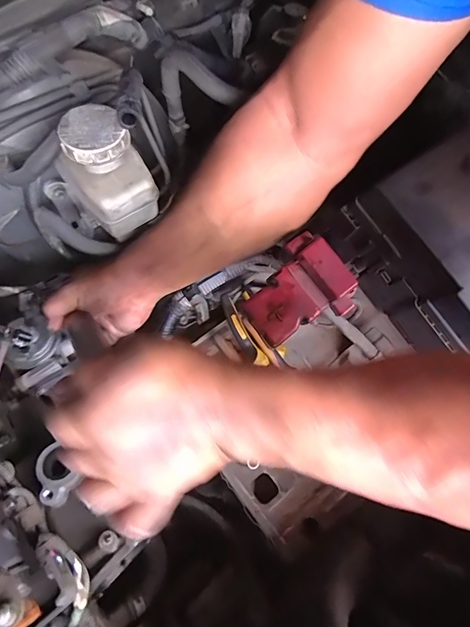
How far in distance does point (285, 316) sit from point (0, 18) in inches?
14.16

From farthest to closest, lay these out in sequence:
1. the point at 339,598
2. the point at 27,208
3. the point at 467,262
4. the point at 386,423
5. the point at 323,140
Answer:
the point at 27,208 > the point at 339,598 > the point at 467,262 > the point at 323,140 > the point at 386,423

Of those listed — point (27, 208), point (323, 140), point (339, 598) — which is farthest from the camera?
point (27, 208)

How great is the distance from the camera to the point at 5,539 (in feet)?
0.98

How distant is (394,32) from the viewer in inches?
9.52

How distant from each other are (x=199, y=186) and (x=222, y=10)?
289 mm

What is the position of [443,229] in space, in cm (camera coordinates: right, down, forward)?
(18.3, -7.3, 34.8)

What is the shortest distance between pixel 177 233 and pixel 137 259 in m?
0.05

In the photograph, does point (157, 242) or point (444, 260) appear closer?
point (444, 260)

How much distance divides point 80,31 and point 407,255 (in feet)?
1.18

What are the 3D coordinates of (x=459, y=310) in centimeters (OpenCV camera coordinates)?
(19.3, -0.2, 34.2)

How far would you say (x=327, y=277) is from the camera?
352mm

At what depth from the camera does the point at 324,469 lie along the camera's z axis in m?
0.23

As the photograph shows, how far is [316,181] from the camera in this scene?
34.4 centimetres

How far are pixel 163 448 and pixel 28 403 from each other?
13.13 inches

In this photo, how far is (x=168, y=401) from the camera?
9.13 inches

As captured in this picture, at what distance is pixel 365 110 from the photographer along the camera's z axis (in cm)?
28.3

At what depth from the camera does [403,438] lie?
0.20 m

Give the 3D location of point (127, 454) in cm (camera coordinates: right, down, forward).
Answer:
(-6.2, 8.2, 23.1)

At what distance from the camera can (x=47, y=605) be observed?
1.017ft

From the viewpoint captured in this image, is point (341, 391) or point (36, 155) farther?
point (36, 155)

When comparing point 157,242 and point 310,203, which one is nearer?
point 310,203

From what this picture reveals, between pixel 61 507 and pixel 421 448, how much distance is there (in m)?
0.35
